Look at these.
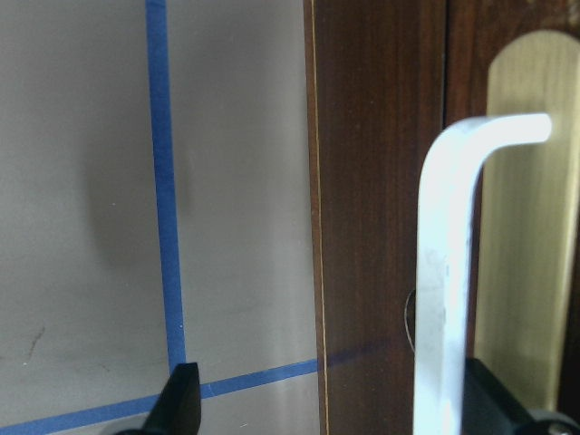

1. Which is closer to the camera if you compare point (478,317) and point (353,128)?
Point (478,317) is closer to the camera.
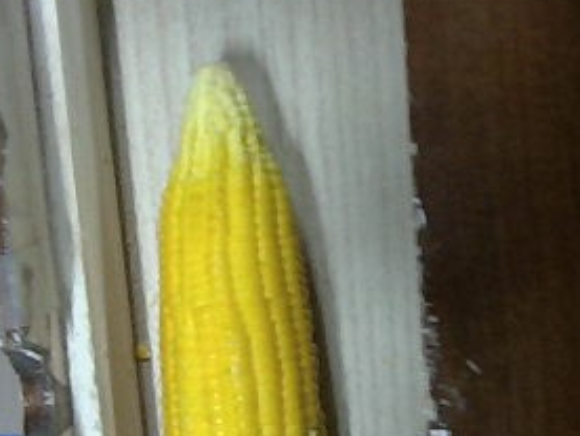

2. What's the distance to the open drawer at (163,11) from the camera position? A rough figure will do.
I'd say 33 cm.
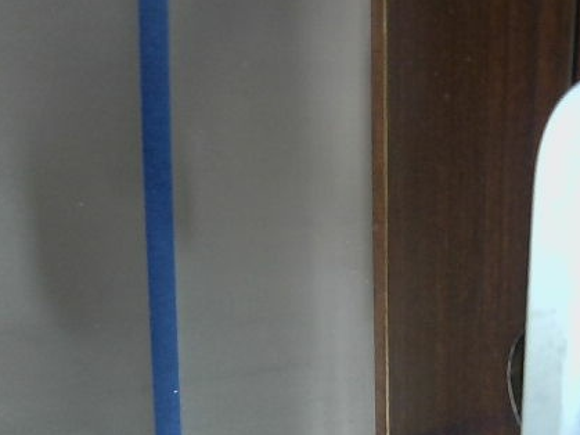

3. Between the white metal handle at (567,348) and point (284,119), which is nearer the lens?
That's the white metal handle at (567,348).
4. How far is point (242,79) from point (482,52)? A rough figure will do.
Somewhere around 9 cm.
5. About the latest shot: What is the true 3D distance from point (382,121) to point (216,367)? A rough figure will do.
~12 cm
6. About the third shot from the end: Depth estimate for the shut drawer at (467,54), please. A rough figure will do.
Roughly 14 cm.
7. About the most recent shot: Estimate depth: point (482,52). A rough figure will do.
The camera is 19 cm from point (482,52).
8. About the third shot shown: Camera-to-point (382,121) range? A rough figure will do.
About 26 cm.
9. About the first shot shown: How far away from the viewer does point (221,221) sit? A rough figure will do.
The depth is 25 cm.
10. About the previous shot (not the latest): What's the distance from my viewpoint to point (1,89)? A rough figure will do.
It's roughly 27 cm from the lens.
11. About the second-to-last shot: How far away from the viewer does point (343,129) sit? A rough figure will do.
It's 33 cm away.
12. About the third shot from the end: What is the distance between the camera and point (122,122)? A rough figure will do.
It's 22 cm away.
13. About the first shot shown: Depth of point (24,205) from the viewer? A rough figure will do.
Depth: 21 cm.
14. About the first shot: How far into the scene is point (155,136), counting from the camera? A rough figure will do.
It's 22 cm away.
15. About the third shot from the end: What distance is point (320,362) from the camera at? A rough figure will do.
It's about 28 cm away.
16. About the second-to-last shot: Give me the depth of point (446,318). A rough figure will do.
Maybe 24 cm.
